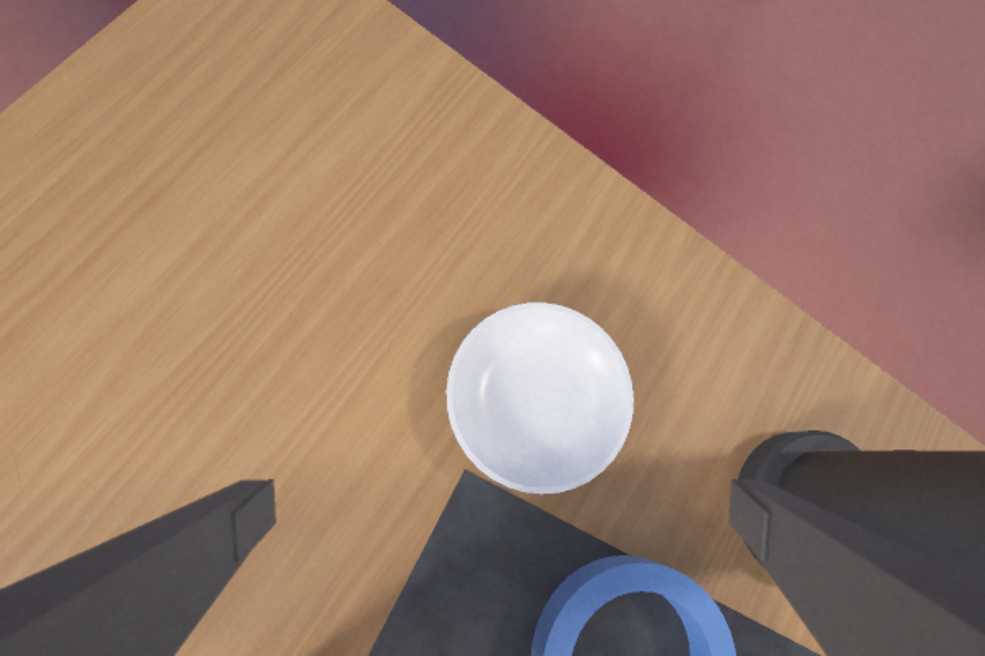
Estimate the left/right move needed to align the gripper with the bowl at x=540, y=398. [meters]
0.020 meters to the right, more or less.
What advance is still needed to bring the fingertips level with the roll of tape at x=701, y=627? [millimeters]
Approximately 141 millimeters.
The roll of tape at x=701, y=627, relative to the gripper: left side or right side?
Pretty sure it's right.
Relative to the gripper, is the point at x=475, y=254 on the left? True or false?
true
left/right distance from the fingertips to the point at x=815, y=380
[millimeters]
That's 198 millimeters to the right.
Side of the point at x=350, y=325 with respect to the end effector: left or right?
I'm going with left.
